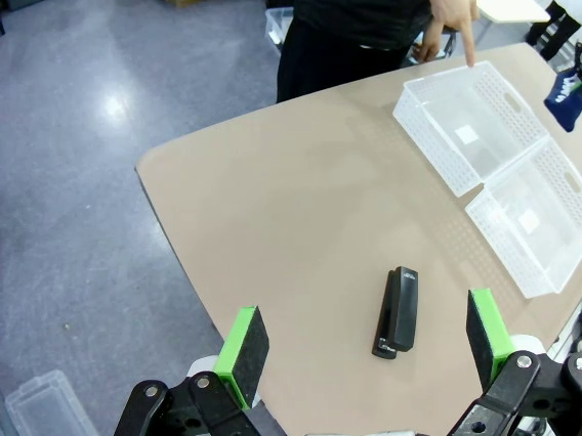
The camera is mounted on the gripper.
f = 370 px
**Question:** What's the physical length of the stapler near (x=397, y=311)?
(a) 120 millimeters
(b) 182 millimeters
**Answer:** (a) 120 millimeters

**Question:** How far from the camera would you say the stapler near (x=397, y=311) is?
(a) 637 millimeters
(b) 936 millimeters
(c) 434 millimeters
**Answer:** (c) 434 millimeters

